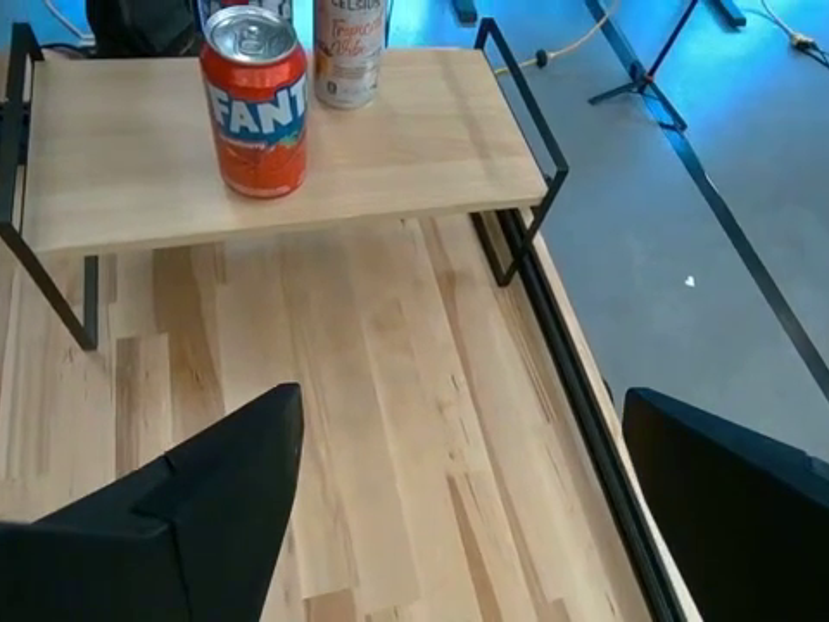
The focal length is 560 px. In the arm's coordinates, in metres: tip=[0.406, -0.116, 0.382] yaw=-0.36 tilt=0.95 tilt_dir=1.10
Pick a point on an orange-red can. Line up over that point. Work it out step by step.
Orange-red can: at (254, 104)
Spot straight below the gripper: (357, 608)
Error right in the picture ≈ -0.098 m
Error up in the picture ≈ 0.254 m
Picture right, in the arm's axes = (cos(yaw), sin(yaw)) = (cos(-0.36), sin(-0.36)) = (0.936, -0.352)
Picture up, in the arm's axes = (-sin(yaw), cos(yaw)) = (0.352, 0.936)
Move = error right × picture right + error up × picture up = -0.098 × (0.936, -0.352) + 0.254 × (0.352, 0.936) = (-0.002, 0.272) m
Goal = tip + move = (0.406, -0.116) + (-0.002, 0.272) = (0.404, 0.156) m
Length of the move = √((-0.002)² + 0.272²) = 0.272 m
Lined up before moving (within 0.02 m)? 0.272 ≥ 0.02, so no
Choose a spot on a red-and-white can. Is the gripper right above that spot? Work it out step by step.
Red-and-white can: at (349, 54)
Spot straight below the gripper: (357, 608)
Error right in the picture ≈ -0.047 m
Error up in the picture ≈ 0.371 m
Picture right, in the arm's axes = (cos(yaw), sin(yaw)) = (cos(-0.36), sin(-0.36)) = (0.936, -0.352)
Picture up, in the arm's axes = (-sin(yaw), cos(yaw)) = (0.352, 0.936)
Move = error right × picture right + error up × picture up = -0.047 × (0.936, -0.352) + 0.371 × (0.352, 0.936) = (0.087, 0.364) m
Goal = tip + move = (0.406, -0.116) + (0.087, 0.364) = (0.493, 0.248) m
Length of the move = √(0.087² + 0.364²) = 0.374 m
Lined up (within 0.02 m)? 0.374 ≥ 0.02, so no
